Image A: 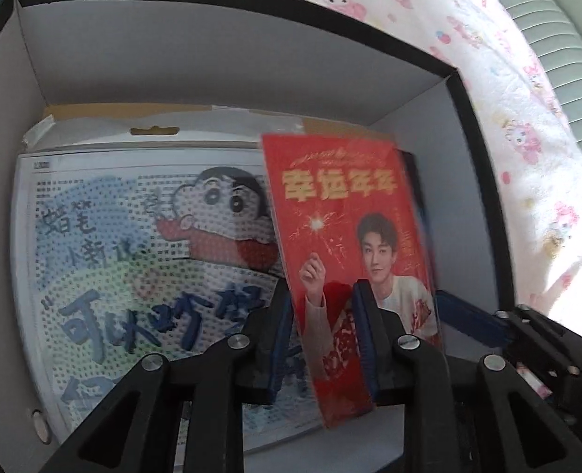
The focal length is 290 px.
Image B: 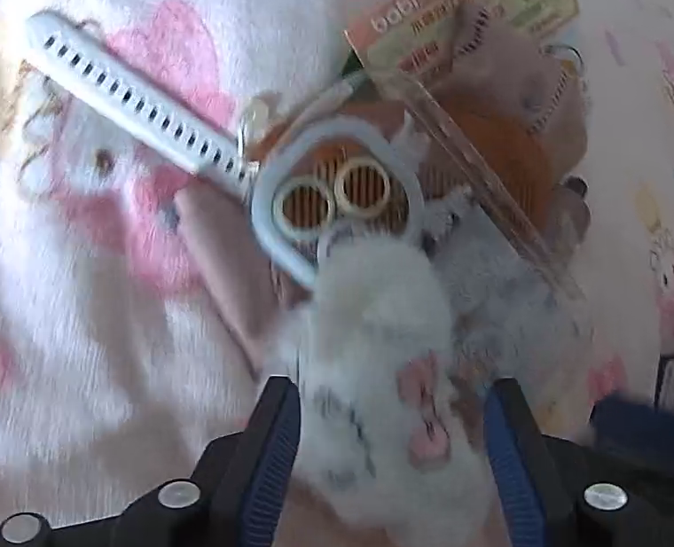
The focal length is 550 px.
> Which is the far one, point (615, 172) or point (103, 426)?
Point (615, 172)
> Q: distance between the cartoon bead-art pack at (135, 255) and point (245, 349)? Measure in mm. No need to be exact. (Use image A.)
72 mm
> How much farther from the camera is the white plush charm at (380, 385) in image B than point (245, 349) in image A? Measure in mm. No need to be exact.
61 mm
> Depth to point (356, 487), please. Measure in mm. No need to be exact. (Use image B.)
139 mm
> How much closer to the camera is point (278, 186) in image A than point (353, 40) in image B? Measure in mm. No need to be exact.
55 mm
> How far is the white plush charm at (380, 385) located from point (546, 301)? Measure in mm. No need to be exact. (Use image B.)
88 mm
